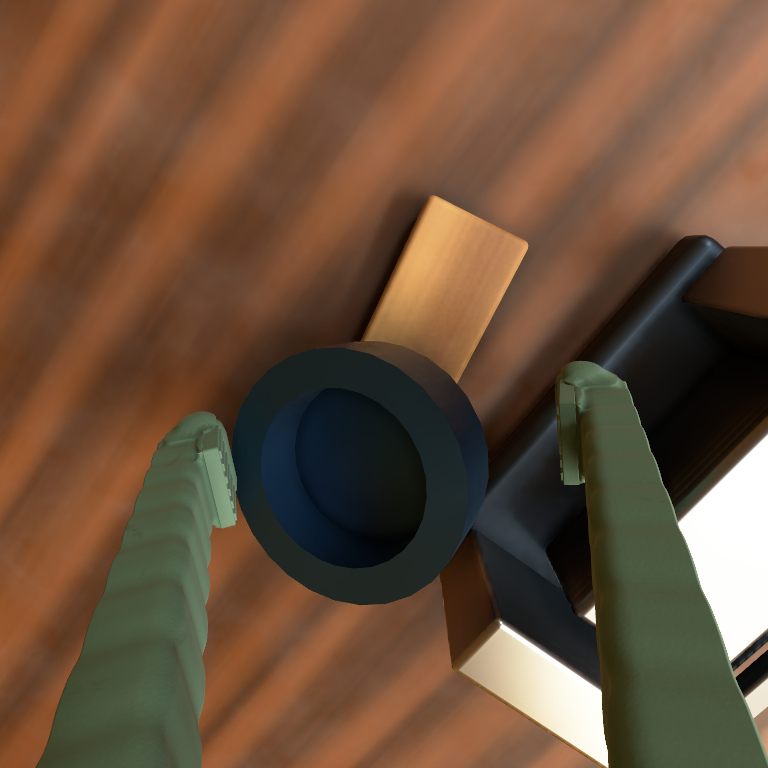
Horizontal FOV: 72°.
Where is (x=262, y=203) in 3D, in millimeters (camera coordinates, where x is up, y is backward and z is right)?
(85, -247, -57)

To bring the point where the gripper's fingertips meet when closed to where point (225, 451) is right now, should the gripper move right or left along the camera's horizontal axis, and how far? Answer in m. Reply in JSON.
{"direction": "left", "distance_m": 0.070}

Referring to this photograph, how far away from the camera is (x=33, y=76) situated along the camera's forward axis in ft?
0.770

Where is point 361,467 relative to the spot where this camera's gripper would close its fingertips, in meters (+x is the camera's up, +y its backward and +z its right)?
(-0.018, -0.007, -0.014)

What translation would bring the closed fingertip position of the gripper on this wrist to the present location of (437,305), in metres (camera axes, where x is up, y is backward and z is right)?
(0.056, -0.006, 0.021)

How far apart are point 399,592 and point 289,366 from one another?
0.101 meters

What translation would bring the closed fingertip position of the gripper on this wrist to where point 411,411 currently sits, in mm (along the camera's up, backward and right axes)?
(10, 36, 7)

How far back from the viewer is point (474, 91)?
23.2cm

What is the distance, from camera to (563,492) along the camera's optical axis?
0.257 meters

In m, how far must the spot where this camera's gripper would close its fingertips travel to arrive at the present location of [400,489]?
0.027

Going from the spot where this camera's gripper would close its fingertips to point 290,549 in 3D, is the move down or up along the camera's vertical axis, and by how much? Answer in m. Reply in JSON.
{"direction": "down", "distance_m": 0.052}

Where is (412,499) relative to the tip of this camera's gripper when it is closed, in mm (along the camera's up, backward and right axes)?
(-31, 1, 9)

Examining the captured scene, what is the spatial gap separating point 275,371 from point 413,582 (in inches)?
3.99

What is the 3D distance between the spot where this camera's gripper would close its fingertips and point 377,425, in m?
0.007

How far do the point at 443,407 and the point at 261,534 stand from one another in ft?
0.340

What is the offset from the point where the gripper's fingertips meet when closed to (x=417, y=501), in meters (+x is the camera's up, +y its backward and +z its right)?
(-0.031, 0.001, 0.011)

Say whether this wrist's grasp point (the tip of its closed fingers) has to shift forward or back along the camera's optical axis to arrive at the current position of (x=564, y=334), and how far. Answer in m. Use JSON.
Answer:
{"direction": "forward", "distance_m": 0.026}

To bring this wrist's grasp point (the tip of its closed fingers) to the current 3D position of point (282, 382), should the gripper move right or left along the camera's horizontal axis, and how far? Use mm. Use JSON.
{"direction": "left", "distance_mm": 45}

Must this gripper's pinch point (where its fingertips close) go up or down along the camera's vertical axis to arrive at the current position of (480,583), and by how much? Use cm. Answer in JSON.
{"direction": "down", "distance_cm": 6.4}

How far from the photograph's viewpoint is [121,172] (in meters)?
0.244
